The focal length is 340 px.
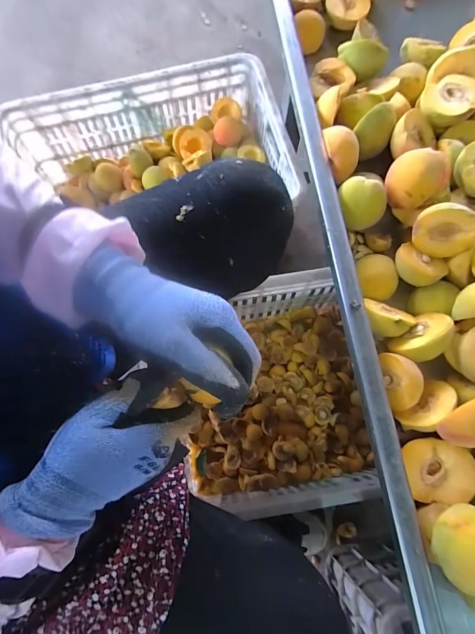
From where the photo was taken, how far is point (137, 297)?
22.6 centimetres

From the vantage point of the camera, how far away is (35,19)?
121.7 centimetres

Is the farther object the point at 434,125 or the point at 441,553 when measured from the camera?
the point at 434,125

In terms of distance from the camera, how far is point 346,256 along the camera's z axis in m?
0.369

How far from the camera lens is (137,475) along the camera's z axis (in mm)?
232

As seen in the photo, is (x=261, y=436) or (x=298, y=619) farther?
(x=261, y=436)

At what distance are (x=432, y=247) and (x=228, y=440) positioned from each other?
41.0 centimetres

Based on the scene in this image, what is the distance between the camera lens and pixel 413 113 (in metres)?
0.428

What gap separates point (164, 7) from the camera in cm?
118.4

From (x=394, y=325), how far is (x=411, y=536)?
19.5 cm

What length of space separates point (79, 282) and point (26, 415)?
0.119 meters

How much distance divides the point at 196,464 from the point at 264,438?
0.137 m

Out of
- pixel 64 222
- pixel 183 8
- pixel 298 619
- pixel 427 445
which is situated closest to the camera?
pixel 64 222

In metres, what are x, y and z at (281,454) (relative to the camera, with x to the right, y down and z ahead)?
(0.074, 0.237, 0.540)

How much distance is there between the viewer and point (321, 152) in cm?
42.6

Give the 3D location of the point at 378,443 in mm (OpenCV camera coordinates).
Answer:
(130, 121, 302)

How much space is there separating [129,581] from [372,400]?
0.885 ft

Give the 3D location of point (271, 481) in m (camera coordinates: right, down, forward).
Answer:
(0.057, 0.282, 0.532)

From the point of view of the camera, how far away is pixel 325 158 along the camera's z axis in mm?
419

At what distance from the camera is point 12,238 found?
0.249 m

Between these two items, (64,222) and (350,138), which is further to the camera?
(350,138)

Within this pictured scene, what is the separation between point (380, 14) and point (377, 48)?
192 millimetres

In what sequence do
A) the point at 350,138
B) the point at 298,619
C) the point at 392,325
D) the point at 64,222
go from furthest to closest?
1. the point at 350,138
2. the point at 392,325
3. the point at 298,619
4. the point at 64,222
